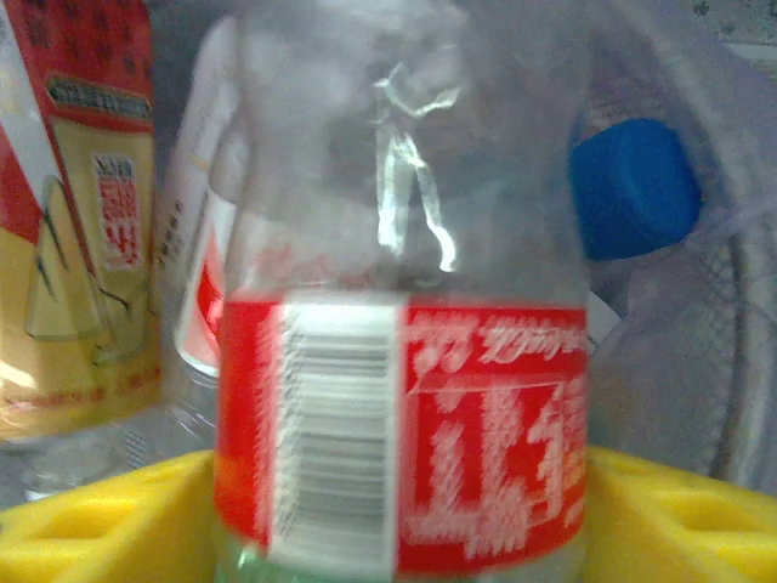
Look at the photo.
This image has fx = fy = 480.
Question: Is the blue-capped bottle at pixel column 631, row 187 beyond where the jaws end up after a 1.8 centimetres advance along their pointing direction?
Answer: yep

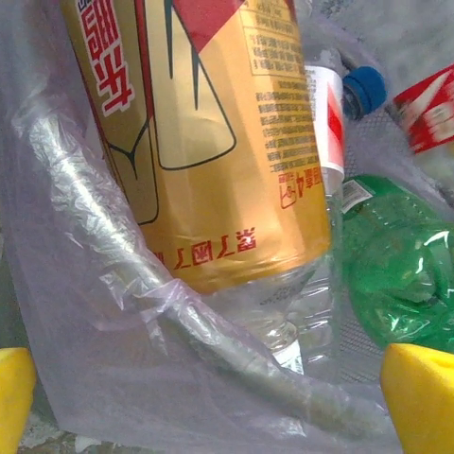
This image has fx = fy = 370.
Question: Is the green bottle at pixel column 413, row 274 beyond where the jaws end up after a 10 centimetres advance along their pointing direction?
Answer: nope

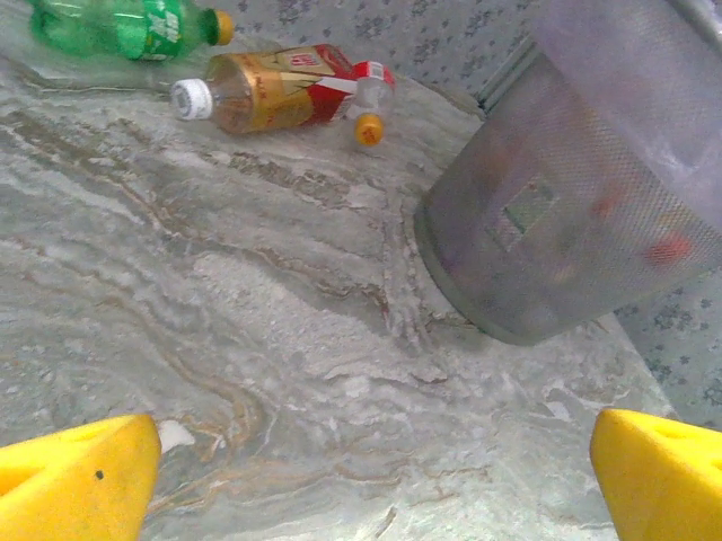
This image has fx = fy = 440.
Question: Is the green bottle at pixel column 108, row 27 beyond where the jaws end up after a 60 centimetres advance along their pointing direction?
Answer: nope

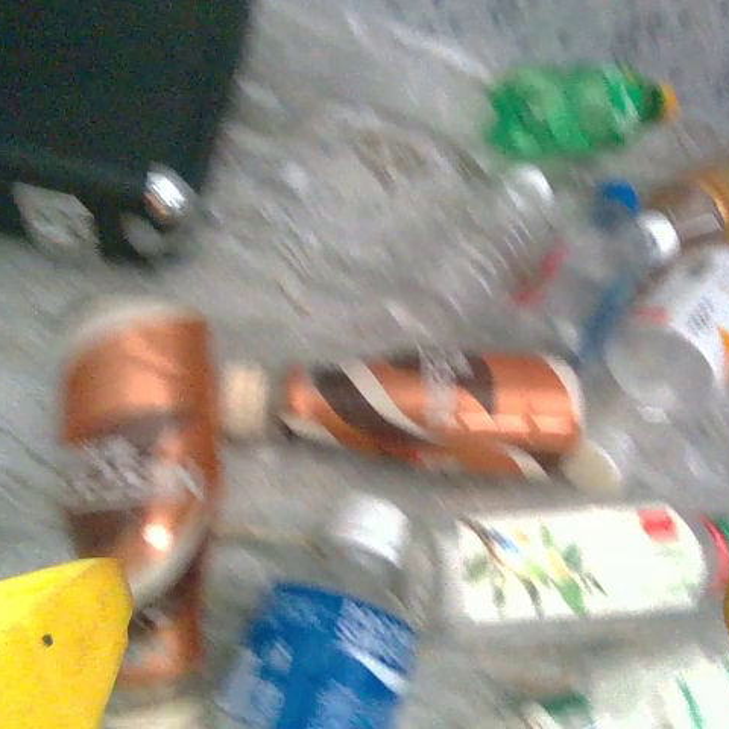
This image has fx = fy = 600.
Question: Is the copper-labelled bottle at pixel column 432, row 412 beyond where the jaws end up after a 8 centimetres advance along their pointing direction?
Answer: yep

